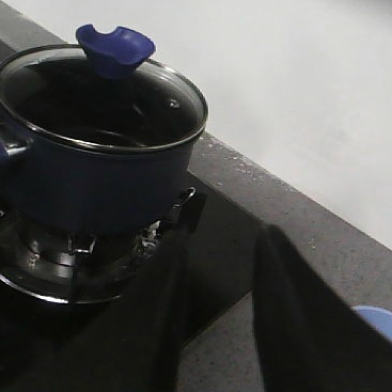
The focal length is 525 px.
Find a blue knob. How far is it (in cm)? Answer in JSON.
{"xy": [114, 51], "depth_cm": 39.6}
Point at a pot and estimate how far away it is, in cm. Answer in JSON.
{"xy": [90, 173], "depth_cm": 36.2}
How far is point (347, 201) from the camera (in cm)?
61.2
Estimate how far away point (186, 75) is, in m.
0.713
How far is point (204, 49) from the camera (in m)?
0.684
